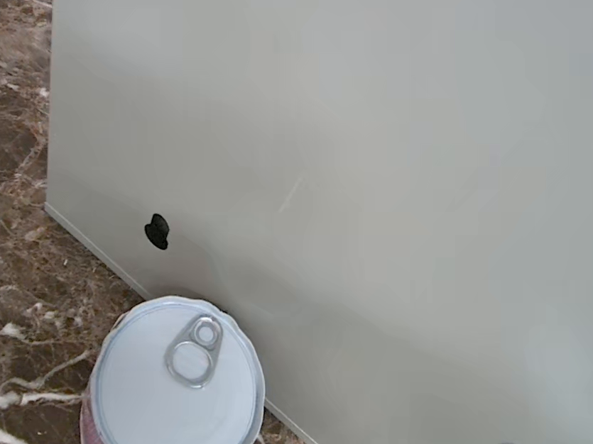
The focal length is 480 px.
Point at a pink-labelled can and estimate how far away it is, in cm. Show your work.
Pixel: (172, 408)
Edges: (91, 377), (257, 432)
Apparent span = √((257 - 91)² + (432 - 377)²) = 175 px
True span ≈ 7.2 cm
Depth = focal length × true span / apparent span = 480 × 7.2 / 175 = 19.7 cm
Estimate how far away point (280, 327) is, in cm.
21.7
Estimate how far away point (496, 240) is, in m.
0.135
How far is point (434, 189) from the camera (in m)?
0.137
